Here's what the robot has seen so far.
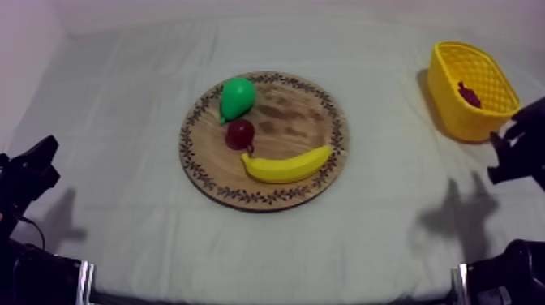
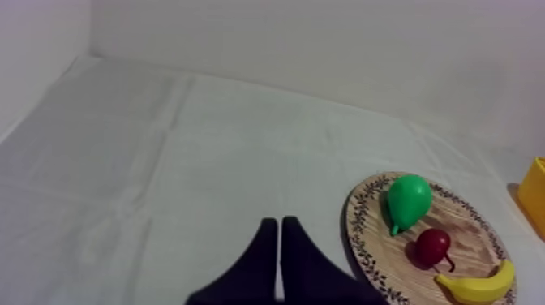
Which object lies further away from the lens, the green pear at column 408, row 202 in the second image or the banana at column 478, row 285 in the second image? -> The green pear.
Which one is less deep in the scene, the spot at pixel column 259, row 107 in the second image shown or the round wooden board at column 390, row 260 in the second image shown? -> The round wooden board at column 390, row 260 in the second image shown.
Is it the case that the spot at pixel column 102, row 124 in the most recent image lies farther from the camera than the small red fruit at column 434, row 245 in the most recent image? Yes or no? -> Yes.
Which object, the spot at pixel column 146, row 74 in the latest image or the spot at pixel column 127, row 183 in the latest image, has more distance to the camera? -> The spot at pixel column 146, row 74 in the latest image.
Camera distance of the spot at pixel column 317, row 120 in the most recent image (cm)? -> 61.8 centimeters.
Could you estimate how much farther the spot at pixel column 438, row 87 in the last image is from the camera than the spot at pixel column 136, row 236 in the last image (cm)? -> 40.9 centimeters.
